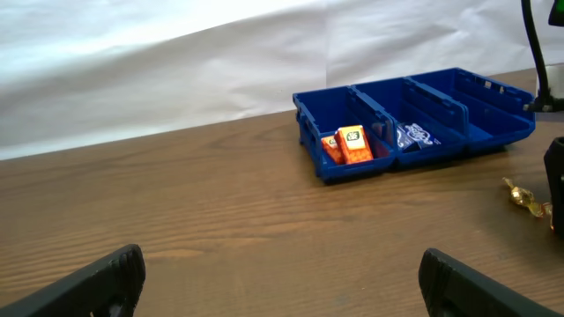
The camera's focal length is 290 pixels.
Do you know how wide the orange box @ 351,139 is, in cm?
3.9 cm.

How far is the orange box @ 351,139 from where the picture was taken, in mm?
395 mm.

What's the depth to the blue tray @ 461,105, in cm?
37.0 cm.

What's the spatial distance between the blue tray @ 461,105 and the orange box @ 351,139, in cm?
14.7 cm.

